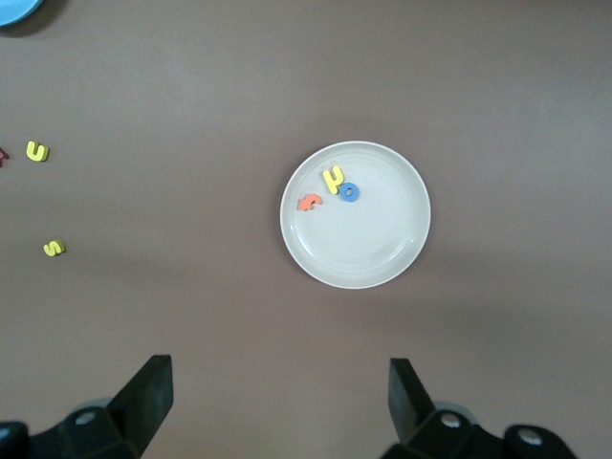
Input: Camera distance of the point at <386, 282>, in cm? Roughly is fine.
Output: About 53 cm.
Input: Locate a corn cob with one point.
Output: Corn cob not found.
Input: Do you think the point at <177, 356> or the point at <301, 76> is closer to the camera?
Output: The point at <301, 76>.
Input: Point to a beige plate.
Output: <382, 258>
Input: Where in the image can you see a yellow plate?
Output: Not in the image.
